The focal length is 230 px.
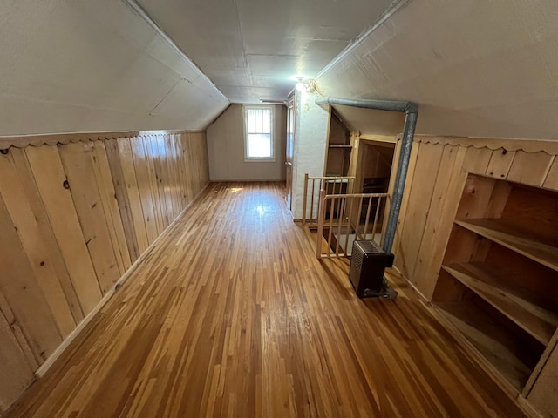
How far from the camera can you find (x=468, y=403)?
1346 millimetres

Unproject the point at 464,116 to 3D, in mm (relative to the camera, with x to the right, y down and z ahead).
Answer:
(1258, -630, 1544)

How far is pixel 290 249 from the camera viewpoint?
303 cm

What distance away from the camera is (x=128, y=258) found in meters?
2.44

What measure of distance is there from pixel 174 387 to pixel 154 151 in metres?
2.71

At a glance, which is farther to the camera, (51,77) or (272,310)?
(272,310)

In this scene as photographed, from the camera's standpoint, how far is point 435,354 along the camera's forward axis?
1.64m

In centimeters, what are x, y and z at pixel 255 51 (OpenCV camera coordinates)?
(-21, -141, 203)

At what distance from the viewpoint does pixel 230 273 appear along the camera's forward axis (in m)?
2.52

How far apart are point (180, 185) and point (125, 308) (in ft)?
8.41

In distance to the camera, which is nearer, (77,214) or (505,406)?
(505,406)

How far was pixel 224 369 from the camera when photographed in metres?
1.52

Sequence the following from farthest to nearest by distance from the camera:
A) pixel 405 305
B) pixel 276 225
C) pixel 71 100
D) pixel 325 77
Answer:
pixel 276 225
pixel 325 77
pixel 405 305
pixel 71 100

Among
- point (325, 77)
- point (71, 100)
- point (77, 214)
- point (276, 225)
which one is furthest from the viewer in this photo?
point (276, 225)

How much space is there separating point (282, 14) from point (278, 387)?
229 centimetres

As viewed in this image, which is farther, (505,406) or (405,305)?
(405,305)

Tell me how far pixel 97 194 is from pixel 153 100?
111cm

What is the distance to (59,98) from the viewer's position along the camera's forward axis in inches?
53.2

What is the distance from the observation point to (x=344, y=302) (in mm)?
2113

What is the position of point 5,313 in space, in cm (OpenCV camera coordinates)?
(-150, 58, 125)

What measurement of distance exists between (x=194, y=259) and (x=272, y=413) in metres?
1.85

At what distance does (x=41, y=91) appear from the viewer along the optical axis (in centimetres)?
121

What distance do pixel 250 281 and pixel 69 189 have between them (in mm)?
1694
